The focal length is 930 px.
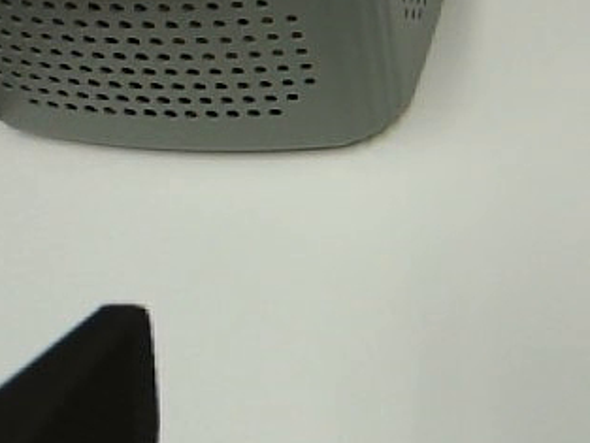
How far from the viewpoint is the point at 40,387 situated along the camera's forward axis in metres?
0.099

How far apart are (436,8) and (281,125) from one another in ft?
0.395

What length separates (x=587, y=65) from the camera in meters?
0.465

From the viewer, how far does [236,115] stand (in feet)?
1.455

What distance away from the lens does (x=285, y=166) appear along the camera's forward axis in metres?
0.467

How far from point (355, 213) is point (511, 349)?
0.329 feet

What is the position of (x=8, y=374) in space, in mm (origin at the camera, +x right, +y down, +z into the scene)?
(-122, 64, 432)

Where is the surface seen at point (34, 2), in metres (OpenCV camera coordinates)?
(-0.108, -0.092, 0.399)

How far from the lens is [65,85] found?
0.450 m

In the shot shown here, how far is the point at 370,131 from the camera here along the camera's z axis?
0.456m

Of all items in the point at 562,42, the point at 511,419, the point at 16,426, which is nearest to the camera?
the point at 16,426

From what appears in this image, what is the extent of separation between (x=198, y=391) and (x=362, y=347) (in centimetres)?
7.0

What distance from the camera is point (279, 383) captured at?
1.317 ft

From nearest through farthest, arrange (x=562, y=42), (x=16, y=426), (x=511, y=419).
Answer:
(x=16, y=426) → (x=511, y=419) → (x=562, y=42)

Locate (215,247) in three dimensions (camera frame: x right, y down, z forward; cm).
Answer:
(-3.7, 1.2, 44.7)

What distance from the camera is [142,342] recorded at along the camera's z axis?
11.9 cm

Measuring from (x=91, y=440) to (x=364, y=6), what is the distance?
31.0 centimetres

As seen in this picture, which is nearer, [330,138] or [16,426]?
[16,426]

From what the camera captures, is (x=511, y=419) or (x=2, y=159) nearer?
(x=511, y=419)

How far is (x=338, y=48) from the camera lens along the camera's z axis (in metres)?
0.400

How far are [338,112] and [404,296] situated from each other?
0.093 meters

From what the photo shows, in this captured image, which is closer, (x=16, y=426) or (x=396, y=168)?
(x=16, y=426)

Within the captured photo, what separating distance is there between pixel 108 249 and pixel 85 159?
0.061 metres
